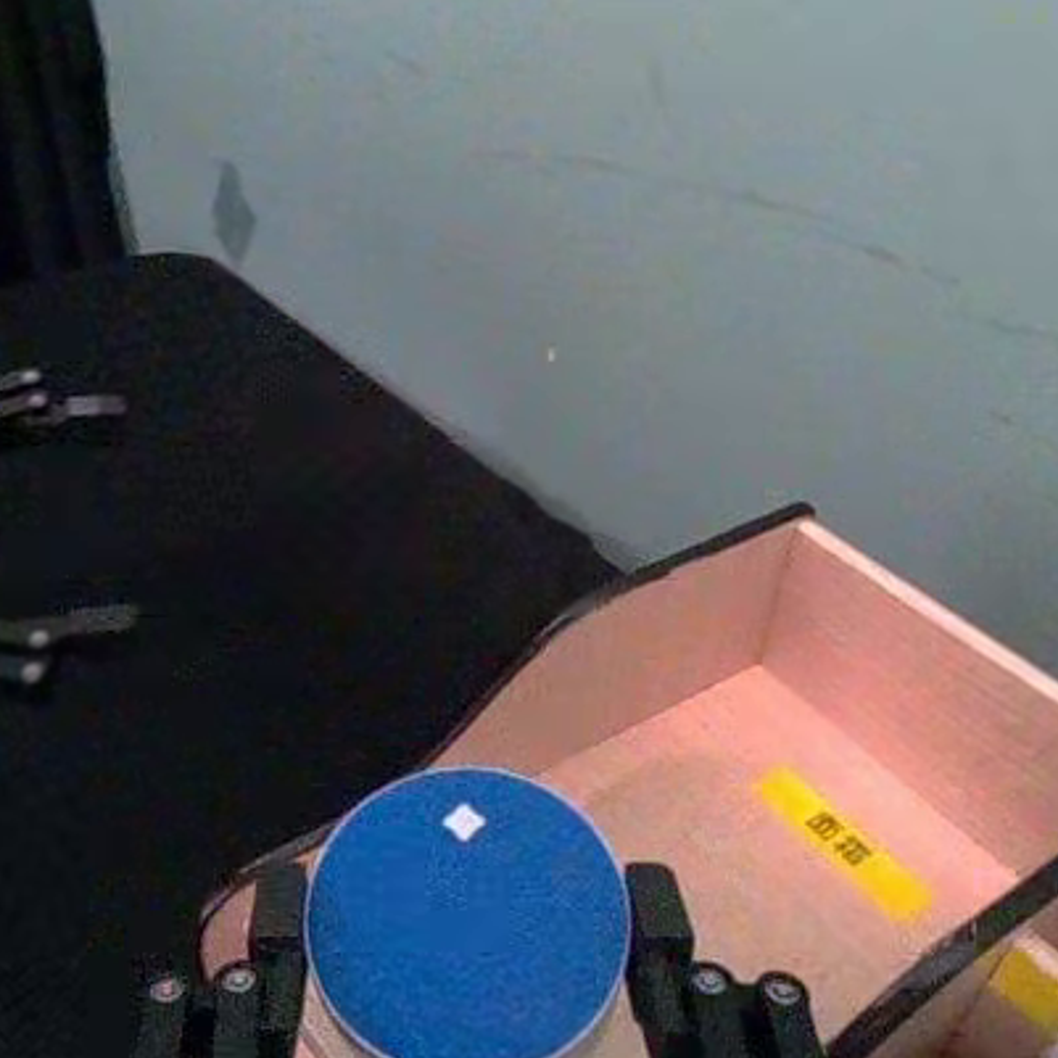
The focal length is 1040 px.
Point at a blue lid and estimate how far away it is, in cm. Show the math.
Pixel: (468, 908)
Edges: (307, 924), (629, 924)
Size in the image = 629 − 307 = 322 px
True size ≈ 4.6 cm
Depth = focal length × true size ÷ size in the image = 1040 × 4.6 ÷ 322 = 14.9 cm
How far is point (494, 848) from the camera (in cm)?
15.5
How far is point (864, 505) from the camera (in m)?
0.368
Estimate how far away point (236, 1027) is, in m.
0.130
